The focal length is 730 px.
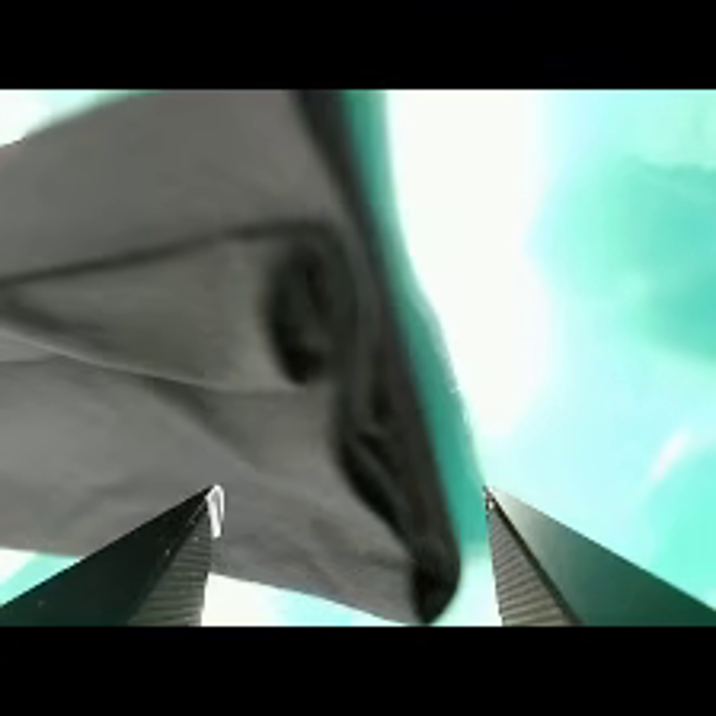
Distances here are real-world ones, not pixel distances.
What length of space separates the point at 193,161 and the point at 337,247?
0.183ft

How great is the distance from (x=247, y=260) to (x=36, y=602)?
0.507 ft

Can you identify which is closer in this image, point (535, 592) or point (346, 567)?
point (535, 592)

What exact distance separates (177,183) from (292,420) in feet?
0.296

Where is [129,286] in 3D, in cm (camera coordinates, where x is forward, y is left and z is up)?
(27.5, 6.8, 4.2)

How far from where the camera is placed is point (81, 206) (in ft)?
0.876

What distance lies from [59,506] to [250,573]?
0.116 meters

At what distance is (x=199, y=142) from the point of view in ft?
0.753

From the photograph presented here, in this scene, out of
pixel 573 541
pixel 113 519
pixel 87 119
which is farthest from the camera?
pixel 113 519

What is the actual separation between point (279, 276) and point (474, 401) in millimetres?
74

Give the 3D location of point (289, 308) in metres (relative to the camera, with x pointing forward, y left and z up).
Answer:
(0.242, 0.007, 0.030)

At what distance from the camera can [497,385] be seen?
8.51 inches

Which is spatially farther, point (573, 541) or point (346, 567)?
point (346, 567)

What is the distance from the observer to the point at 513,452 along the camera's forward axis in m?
0.224

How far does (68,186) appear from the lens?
0.870 feet

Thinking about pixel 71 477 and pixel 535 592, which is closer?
pixel 535 592

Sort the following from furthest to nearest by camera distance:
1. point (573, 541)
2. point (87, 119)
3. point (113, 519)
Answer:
point (113, 519) > point (87, 119) > point (573, 541)

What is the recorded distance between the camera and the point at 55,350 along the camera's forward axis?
311 mm

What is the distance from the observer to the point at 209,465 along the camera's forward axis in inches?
11.76

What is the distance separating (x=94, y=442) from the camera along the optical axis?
1.087 ft

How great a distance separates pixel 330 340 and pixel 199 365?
0.060 metres

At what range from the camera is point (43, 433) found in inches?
13.61

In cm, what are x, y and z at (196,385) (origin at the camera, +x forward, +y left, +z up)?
(28.1, 4.4, 0.5)
